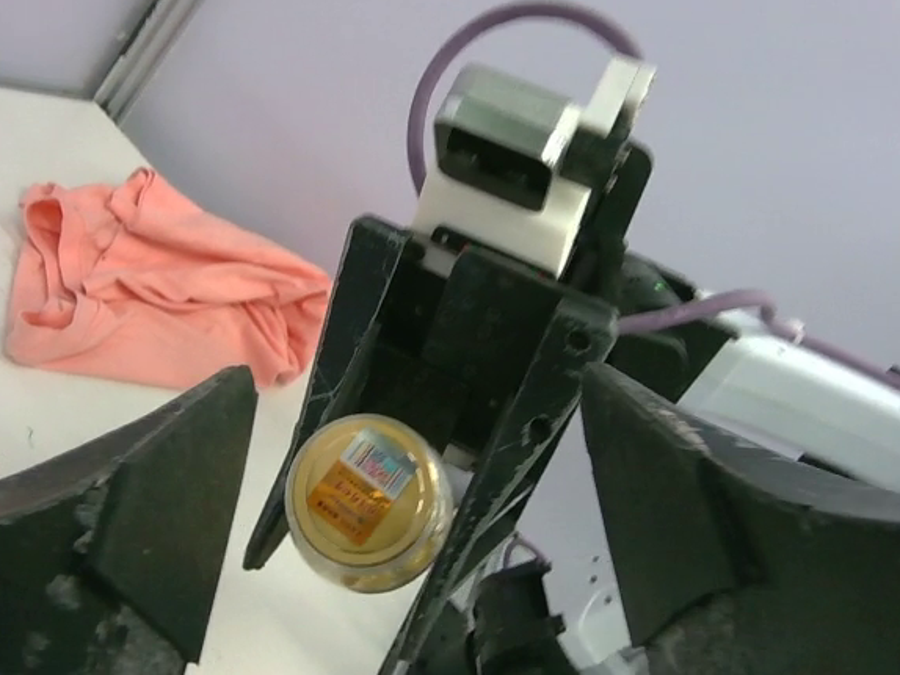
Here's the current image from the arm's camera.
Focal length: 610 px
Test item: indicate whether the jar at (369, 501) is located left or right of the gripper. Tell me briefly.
Horizontally, the jar at (369, 501) is offset from the gripper to the left.
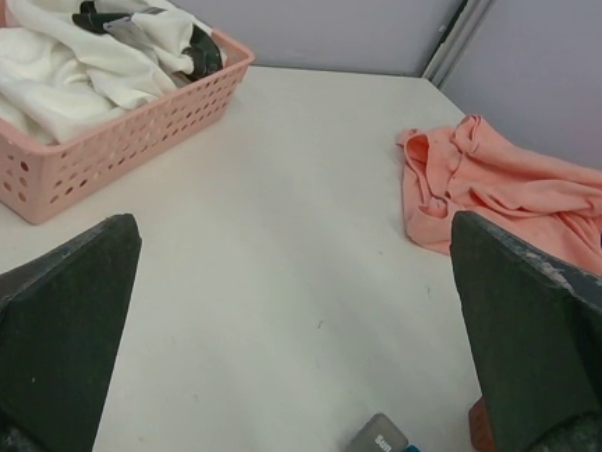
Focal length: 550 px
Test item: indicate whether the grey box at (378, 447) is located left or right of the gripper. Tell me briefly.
Horizontally, the grey box at (378, 447) is offset from the gripper to the right.
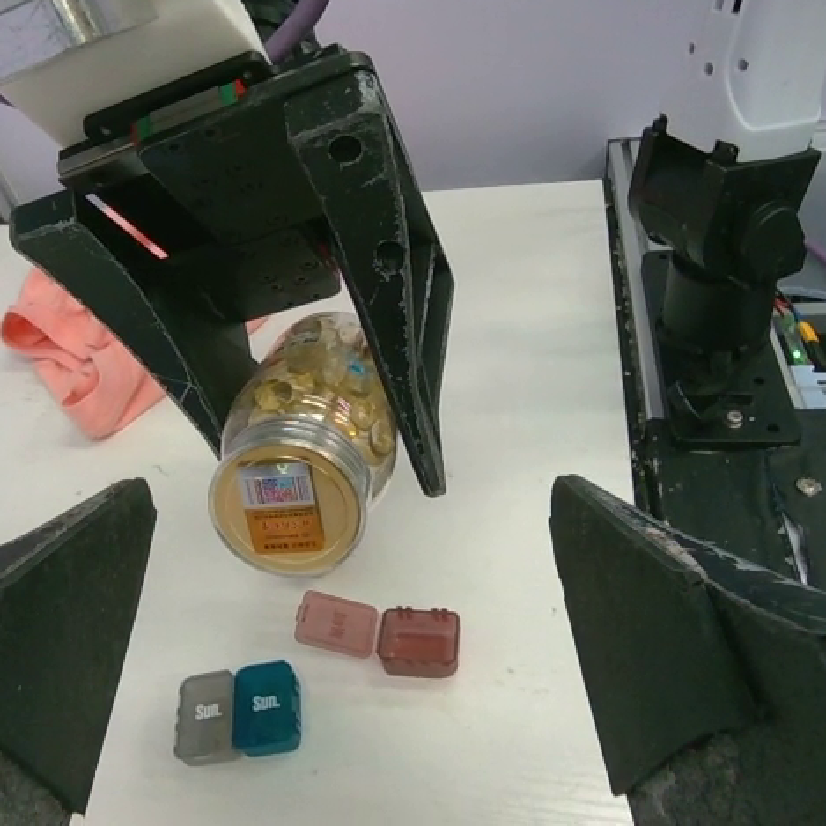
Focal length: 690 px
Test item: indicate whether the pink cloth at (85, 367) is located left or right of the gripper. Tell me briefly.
Horizontally, the pink cloth at (85, 367) is offset from the gripper to the left.
